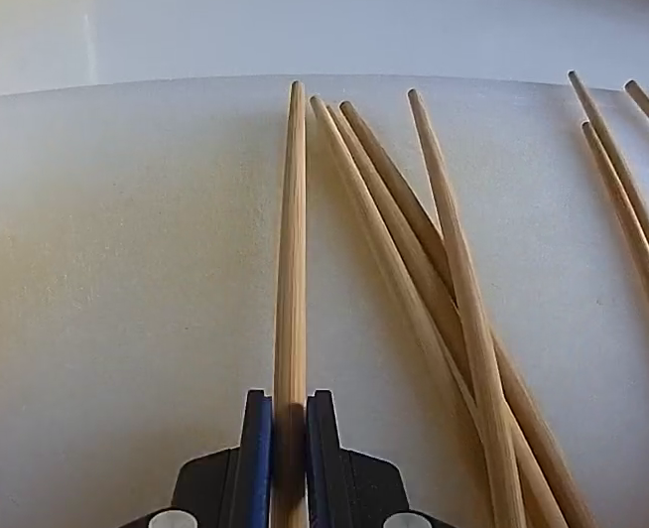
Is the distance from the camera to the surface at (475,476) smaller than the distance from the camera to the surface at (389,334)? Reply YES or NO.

YES.

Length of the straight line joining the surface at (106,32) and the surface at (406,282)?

The straight-line distance between the surface at (106,32) and the surface at (406,282) is 0.197 m.

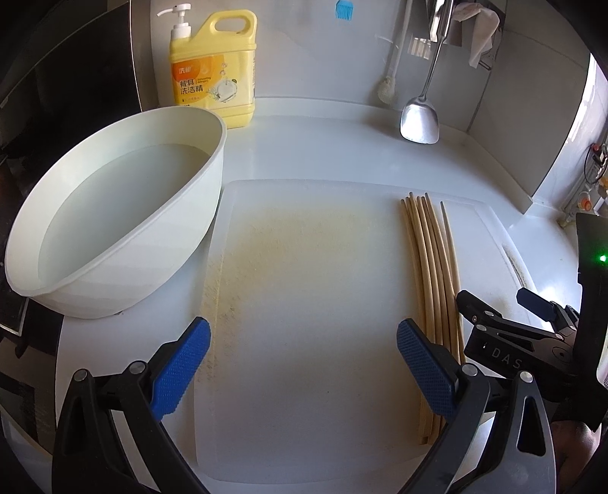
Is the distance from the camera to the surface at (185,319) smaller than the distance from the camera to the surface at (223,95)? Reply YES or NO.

YES.

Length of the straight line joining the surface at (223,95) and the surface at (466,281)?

The straight-line distance between the surface at (223,95) and the surface at (466,281) is 0.413 m.

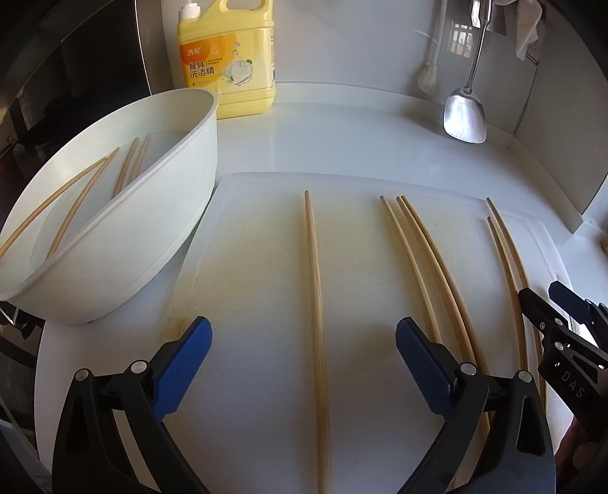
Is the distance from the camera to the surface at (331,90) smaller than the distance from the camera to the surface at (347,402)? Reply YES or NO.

NO.

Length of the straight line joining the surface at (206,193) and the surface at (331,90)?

The straight-line distance between the surface at (206,193) and the surface at (331,90) is 0.310 m.

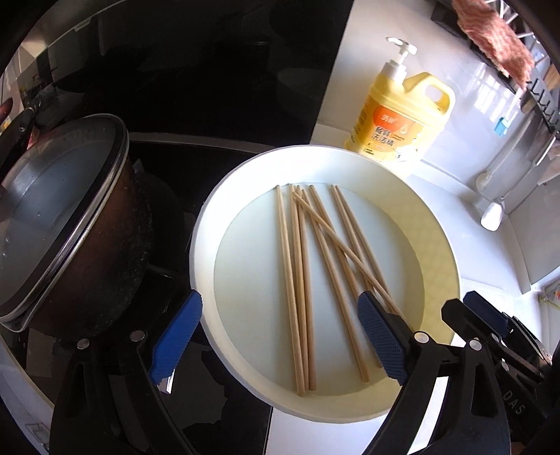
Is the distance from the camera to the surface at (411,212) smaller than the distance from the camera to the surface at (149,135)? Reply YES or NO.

YES.

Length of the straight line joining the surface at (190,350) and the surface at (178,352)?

The straight-line distance between the surface at (190,350) and the surface at (178,352) is 0.132 m.

